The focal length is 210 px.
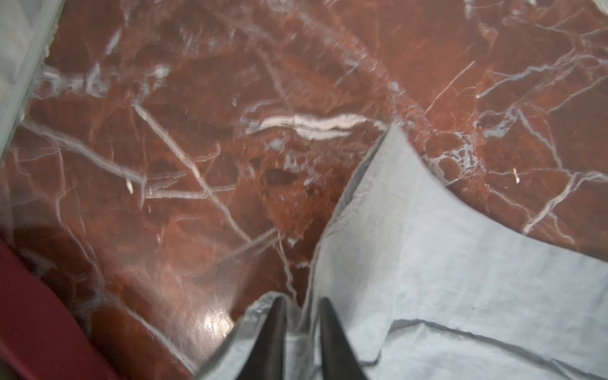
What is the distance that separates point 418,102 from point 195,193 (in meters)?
0.20

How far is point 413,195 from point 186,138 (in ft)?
0.62

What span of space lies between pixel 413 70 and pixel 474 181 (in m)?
0.10

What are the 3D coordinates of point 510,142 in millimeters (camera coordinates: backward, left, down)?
(-183, -178, -37)

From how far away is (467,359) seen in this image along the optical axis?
174 millimetres

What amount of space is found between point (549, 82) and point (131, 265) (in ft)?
1.25

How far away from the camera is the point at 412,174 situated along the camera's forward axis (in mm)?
176

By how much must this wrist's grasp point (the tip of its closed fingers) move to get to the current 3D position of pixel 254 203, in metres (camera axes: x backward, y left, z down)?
(-0.083, 0.039, -0.040)

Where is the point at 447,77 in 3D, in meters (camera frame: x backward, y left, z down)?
(-0.180, -0.123, -0.088)

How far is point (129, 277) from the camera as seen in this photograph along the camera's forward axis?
0.17m

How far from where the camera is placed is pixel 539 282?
0.18 m

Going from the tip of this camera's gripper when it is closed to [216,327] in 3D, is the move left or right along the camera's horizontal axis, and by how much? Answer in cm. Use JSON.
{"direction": "left", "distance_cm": 7.1}

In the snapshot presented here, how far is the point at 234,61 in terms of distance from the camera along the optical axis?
0.17 metres

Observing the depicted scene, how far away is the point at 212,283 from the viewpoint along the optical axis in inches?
6.94

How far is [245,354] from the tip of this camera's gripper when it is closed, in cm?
11.7

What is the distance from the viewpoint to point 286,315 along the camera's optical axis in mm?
176

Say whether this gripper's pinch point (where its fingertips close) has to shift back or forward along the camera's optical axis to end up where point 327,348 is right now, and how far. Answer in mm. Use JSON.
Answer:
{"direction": "back", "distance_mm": 26}

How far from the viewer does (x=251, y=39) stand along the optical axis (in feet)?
0.57

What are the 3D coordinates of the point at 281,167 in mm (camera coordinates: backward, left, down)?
(-177, 18, -17)

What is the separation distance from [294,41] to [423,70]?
111 mm

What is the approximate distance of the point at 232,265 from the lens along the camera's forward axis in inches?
6.95

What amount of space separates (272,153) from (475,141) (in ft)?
0.56
